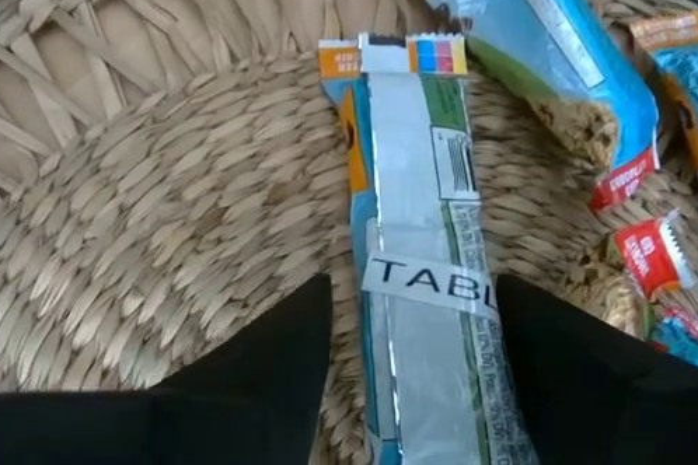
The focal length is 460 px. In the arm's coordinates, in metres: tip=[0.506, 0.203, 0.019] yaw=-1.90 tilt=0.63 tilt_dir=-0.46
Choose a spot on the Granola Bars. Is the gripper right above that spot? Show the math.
Granola Bars: pixel (422, 297)
Spot straight below the gripper: (413, 290)
Gap right in the picture: about -0.001 m
Gap up in the picture: about -0.003 m
Picture right, in the arm's axes = (cos(yaw), sin(yaw)) = (cos(-1.90), sin(-1.90)) = (-0.323, -0.946)
Picture up, in the arm's axes = (-sin(yaw), cos(yaw)) = (0.946, -0.323)
Move = gap right * picture right + gap up * picture up = -0.001 * (-0.323, -0.946) + (-0.003) * (0.946, -0.323) = (-0.003, 0.002) m
New position = tip + move = (0.506, 0.203) + (-0.003, 0.002) = (0.503, 0.205) m
Distance to move = sqrt((-0.003)^2 + 0.002^2) = 0.004 m
Lined up (within 0.02 m)? 0.004 < 0.02, so yes
